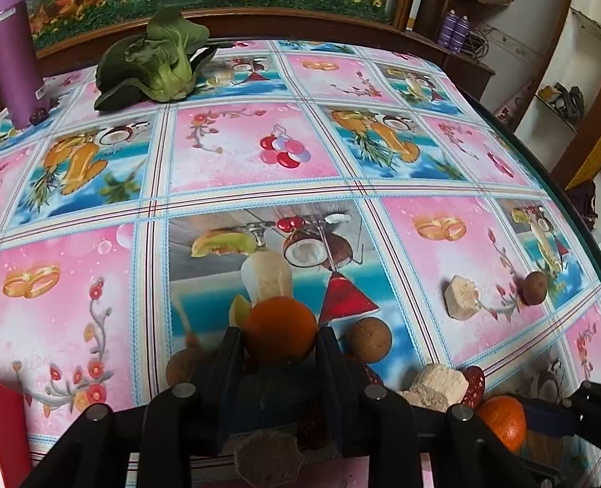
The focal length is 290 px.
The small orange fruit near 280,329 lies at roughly 0.110 meters from the camera.
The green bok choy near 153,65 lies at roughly 0.215 meters from the camera.
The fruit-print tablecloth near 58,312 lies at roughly 0.118 meters from the camera.
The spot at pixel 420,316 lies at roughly 0.156 meters from the camera.
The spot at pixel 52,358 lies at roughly 0.103 meters from the camera.
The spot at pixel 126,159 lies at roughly 0.198 meters from the camera.
